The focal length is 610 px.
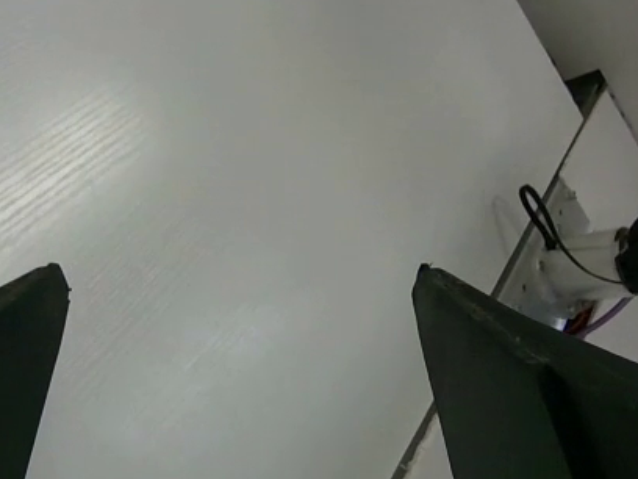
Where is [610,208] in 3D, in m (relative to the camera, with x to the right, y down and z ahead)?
(0.352, -0.038, 0.772)

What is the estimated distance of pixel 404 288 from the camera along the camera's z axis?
1.690 feet

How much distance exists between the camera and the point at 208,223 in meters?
0.403

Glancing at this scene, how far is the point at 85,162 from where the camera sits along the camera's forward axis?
354 millimetres

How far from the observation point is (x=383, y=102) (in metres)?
0.539

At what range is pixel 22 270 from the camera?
1.055ft

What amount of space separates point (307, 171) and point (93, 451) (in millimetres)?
244

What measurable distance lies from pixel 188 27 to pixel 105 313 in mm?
206

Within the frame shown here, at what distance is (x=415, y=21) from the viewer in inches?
23.26

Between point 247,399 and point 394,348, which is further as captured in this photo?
point 394,348

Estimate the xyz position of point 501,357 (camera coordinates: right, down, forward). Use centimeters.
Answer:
(2.9, 1.9, 10.1)

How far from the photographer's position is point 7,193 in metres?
0.321

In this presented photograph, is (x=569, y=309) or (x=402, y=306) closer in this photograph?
(x=402, y=306)

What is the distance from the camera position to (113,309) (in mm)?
352

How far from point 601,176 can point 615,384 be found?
762 millimetres

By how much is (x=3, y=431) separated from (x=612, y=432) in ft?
0.332

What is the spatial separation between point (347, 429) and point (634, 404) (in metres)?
0.402

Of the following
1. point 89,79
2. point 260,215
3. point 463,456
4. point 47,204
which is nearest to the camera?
point 463,456

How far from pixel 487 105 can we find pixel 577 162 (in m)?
0.169

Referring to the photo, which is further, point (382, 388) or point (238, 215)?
point (382, 388)

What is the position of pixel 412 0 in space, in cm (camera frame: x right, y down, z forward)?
(9.0, -23.2, 59.3)

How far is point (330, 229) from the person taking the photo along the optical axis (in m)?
0.473

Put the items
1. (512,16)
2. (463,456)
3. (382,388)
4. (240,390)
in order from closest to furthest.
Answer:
1. (463,456)
2. (240,390)
3. (382,388)
4. (512,16)
